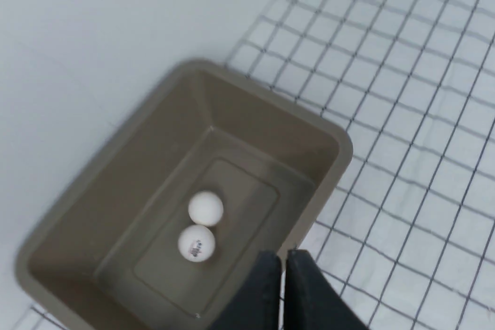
[request] 0.02 m wide hole, the plain ball located at (x=206, y=209) pass or not
[reply] No.
[request] distance camera the plain ball located at (x=206, y=209)
[reply] 0.468 m from the camera.
